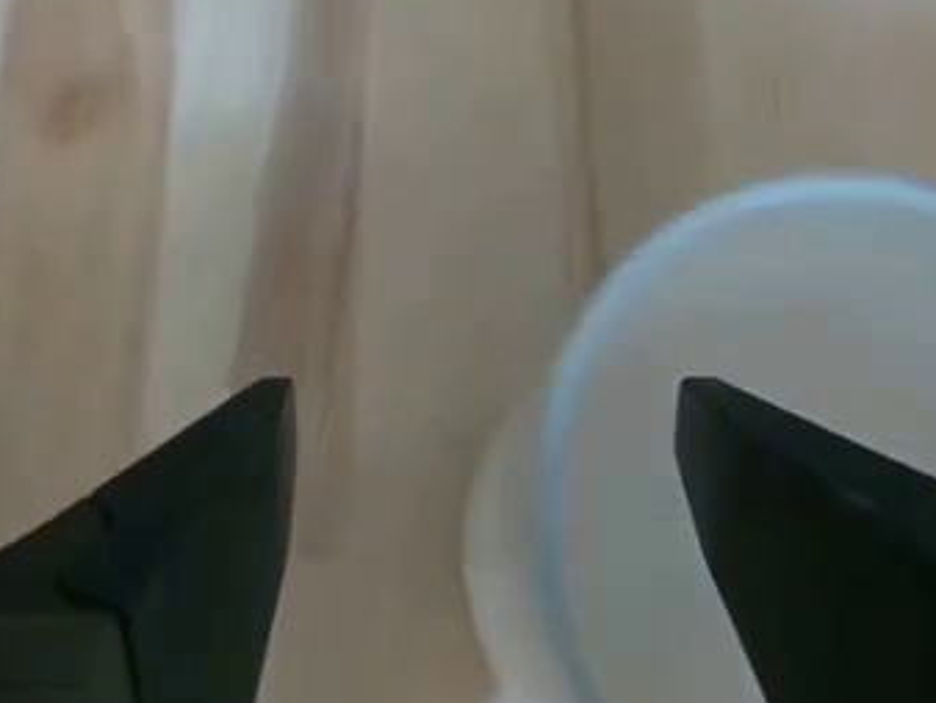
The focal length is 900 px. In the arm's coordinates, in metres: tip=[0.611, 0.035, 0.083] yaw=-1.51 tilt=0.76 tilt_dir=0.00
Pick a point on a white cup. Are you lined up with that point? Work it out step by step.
White cup: at (857, 294)
Spot straight below the gripper: (452, 502)
Gap right in the image ≈ 0.053 m
Gap up in the image ≈ 0.021 m
Image right, in the arm's axes = (cos(yaw), sin(yaw)) = (cos(-1.51), sin(-1.51)) = (0.061, -0.998)
Image up, in the arm's axes = (-sin(yaw), cos(yaw)) = (0.998, 0.061)
Move = gap right * image right + gap up * image up = 0.053 * (0.061, -0.998) + 0.021 * (0.998, 0.061) = (0.024, -0.052) m
Goal = tip + move = (0.611, 0.035) + (0.024, -0.052) = (0.635, -0.017) m
Distance to move = sqrt(0.024^2 + (-0.052)^2) = 0.057 m
Lined up (within 0.02 m)? 0.057 >= 0.02, so no
